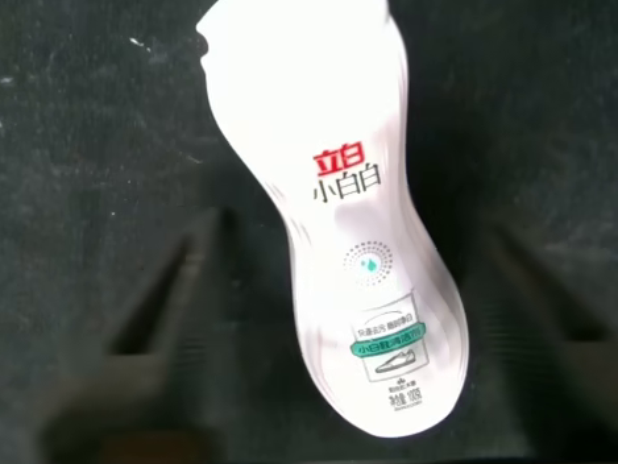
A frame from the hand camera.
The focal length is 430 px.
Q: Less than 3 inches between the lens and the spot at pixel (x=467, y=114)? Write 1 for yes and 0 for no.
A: 0
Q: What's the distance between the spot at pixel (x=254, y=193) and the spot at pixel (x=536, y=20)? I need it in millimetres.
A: roughly 87 millimetres
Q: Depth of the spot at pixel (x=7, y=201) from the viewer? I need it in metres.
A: roughly 0.120 metres
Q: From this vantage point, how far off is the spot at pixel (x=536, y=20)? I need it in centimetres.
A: roughly 10.8 centimetres
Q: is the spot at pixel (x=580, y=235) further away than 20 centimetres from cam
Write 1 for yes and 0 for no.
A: 0
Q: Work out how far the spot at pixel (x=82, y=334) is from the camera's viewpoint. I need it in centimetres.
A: roughly 14.2 centimetres
